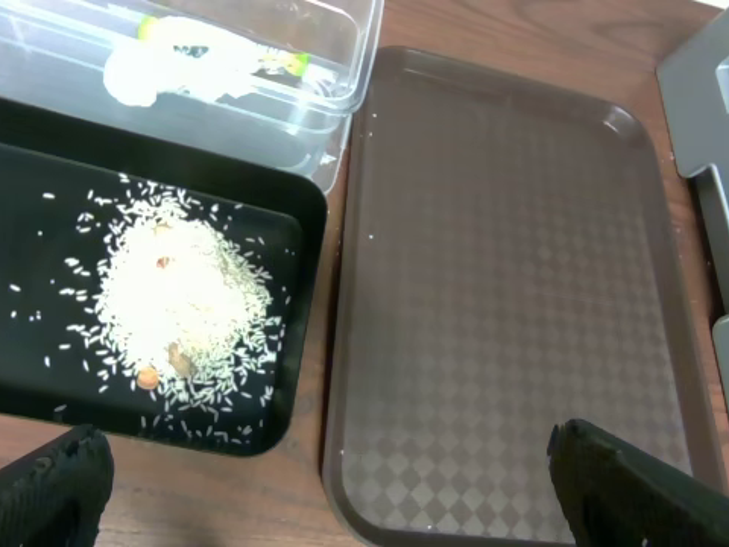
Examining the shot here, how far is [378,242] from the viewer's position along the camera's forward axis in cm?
38.4

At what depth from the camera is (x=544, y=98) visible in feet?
1.629

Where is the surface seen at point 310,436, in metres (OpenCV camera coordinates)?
(-0.035, 0.106, 0.317)

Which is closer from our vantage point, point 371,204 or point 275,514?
point 275,514

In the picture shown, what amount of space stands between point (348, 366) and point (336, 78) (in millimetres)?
241

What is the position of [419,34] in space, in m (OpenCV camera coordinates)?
(0.053, -0.235, 0.488)

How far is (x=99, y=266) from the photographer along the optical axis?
0.313 meters

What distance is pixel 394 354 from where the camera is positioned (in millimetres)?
352

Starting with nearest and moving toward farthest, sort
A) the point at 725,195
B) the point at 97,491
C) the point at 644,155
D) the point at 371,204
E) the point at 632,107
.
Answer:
the point at 97,491, the point at 371,204, the point at 725,195, the point at 644,155, the point at 632,107

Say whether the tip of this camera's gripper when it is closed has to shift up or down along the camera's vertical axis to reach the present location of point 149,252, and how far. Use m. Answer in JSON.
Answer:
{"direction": "up", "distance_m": 0.048}

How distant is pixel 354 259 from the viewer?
1.218ft

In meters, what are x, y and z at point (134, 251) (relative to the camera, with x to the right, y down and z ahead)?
(-0.156, -0.015, 0.323)

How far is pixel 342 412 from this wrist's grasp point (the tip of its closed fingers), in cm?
23.9

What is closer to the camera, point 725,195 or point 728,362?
point 728,362

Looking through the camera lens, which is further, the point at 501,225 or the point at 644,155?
the point at 644,155

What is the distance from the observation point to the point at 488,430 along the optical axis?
352mm

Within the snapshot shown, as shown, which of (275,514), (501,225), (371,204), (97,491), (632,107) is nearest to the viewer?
(97,491)

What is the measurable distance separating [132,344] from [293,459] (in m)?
0.125

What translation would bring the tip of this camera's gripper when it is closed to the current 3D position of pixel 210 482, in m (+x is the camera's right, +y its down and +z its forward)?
(-0.085, 0.092, 0.195)

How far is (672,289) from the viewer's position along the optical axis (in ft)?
1.476

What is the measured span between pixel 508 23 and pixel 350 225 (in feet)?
1.046

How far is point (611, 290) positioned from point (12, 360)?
44.7 centimetres

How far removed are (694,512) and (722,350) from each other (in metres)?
0.456

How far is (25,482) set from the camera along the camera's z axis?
0.066 m

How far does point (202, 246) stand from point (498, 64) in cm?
35.3

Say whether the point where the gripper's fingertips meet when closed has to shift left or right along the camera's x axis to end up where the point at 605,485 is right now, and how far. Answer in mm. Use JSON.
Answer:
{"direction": "right", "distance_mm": 47}

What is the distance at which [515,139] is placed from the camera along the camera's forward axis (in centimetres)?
46.8
